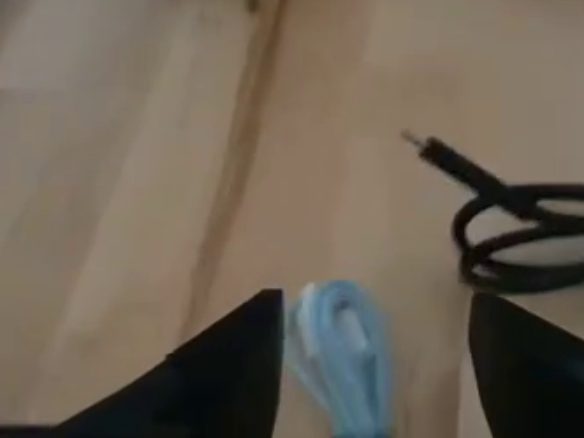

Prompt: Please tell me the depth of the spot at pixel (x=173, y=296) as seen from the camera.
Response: 19.8cm.

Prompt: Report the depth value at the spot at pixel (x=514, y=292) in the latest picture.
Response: 17.0cm.

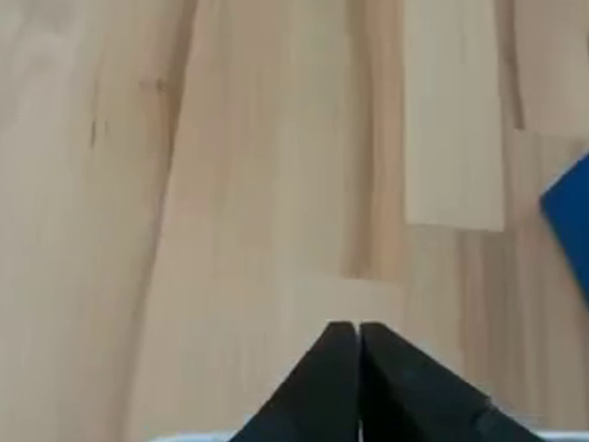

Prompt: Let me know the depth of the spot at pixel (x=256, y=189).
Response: 25.5cm.

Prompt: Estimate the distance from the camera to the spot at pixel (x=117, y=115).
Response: 25.9cm.

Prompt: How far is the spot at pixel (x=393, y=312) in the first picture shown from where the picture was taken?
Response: 17.9cm.

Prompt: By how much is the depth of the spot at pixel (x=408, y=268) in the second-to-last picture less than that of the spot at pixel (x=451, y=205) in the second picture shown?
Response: 8.0cm.

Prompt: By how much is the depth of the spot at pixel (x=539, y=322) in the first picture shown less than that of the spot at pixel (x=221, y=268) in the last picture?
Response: 15.6cm.

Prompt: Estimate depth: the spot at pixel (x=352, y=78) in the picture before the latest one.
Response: 23.0cm.

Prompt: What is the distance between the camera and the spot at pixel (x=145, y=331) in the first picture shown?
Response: 19.3cm.

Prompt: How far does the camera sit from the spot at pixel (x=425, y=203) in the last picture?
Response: 26.4cm.

